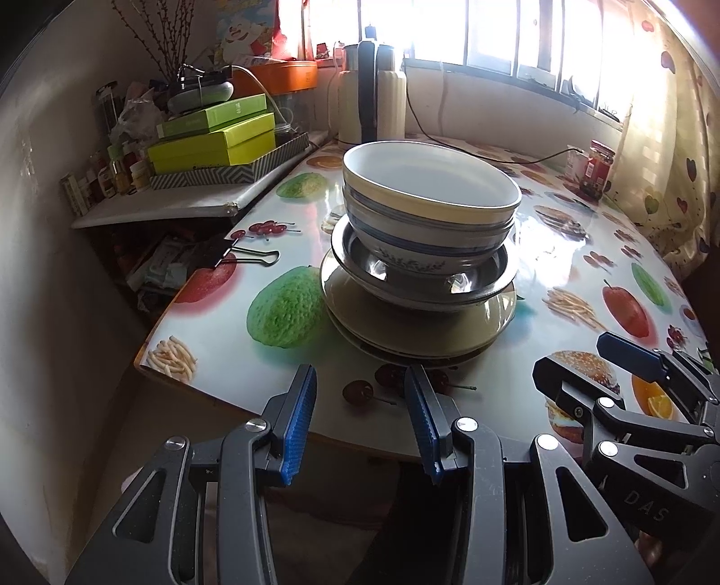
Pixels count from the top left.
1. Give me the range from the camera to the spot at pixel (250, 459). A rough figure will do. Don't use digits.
six centimetres
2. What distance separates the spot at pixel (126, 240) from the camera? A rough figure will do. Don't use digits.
sixty-three centimetres
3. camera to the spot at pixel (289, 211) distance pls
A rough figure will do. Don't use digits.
thirty-three centimetres
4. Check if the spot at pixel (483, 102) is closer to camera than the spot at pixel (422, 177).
no
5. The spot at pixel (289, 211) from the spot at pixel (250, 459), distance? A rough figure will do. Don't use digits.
thirty-two centimetres
